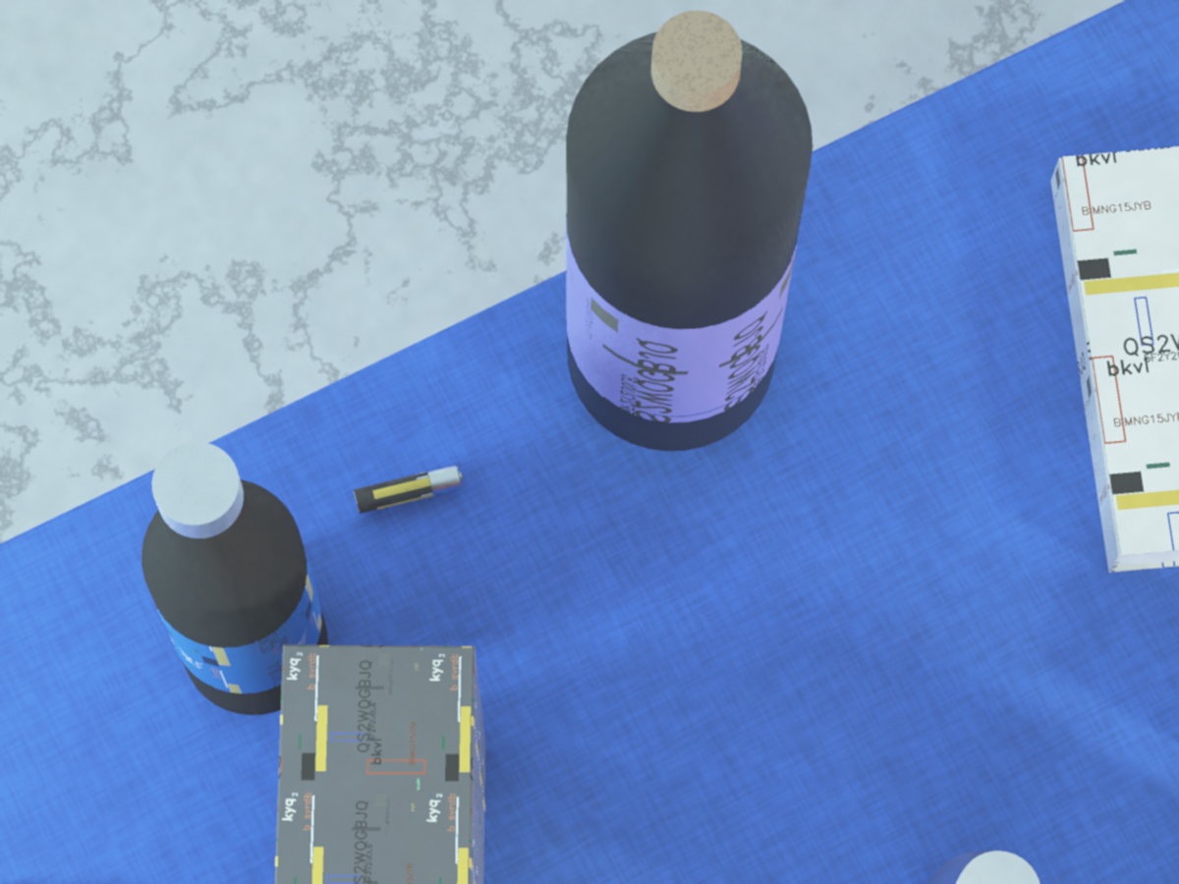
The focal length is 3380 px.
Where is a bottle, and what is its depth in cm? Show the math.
Pixel: (681, 231)
Edges: (566, 231), (798, 231)
Size in pixels = 798 − 566 = 232 px
Real size ≈ 8.7 cm
Depth = focal length × real size / size in pixels = 3380 × 8.7 / 232 = 126.7 cm
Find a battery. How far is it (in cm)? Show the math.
Pixel: (408, 488)
Edges: (355, 501), (461, 475)
Size in pixels = √((461 − 355)² + (501 − 475)²) = 109 px
Real size ≈ 4.5 cm
Depth = focal length × real size / size in pixels = 3380 × 4.5 / 109 = 139.5 cm
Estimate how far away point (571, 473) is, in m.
1.41
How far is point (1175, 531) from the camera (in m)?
1.38
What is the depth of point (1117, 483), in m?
1.38
